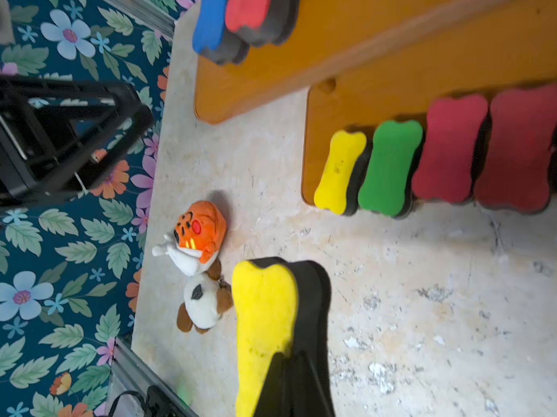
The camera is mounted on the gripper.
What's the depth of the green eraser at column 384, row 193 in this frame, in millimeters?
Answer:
approximately 214 mm
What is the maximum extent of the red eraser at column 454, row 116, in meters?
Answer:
approximately 0.068 m
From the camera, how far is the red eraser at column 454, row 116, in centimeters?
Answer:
approximately 18.9 cm
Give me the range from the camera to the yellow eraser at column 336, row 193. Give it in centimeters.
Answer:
approximately 24.3 cm
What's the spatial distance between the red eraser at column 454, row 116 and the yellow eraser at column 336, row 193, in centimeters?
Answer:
approximately 10.1 cm
